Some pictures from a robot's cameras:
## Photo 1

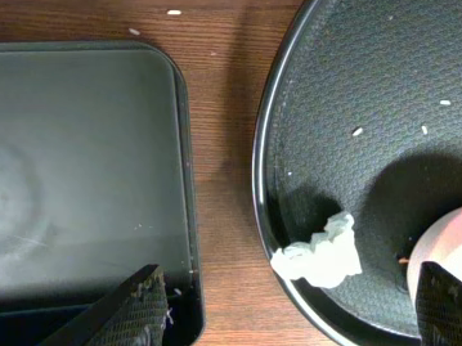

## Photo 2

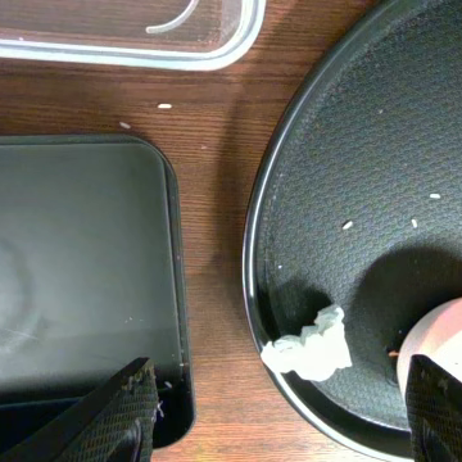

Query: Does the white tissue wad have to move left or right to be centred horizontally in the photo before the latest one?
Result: left
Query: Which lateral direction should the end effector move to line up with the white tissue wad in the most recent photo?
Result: right
